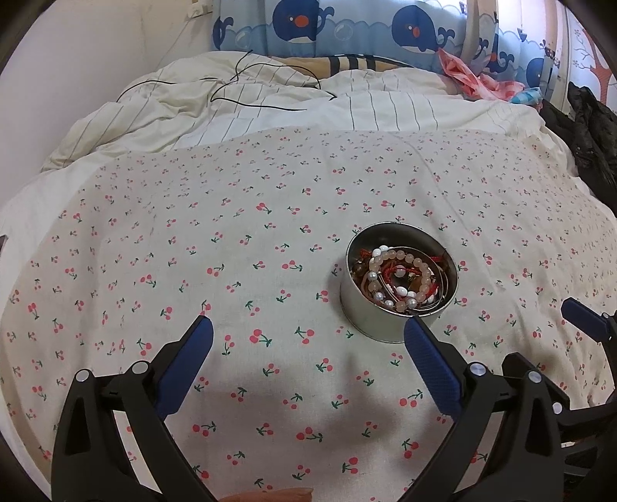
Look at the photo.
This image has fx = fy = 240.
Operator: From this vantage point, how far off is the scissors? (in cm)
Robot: The camera can't see the scissors from here.
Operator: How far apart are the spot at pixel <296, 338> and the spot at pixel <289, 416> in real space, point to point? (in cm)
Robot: Just about 6.3 centimeters.
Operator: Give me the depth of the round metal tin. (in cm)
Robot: 16.6 centimeters from the camera.
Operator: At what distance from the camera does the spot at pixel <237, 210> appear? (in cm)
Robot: Roughly 27.7 centimeters.
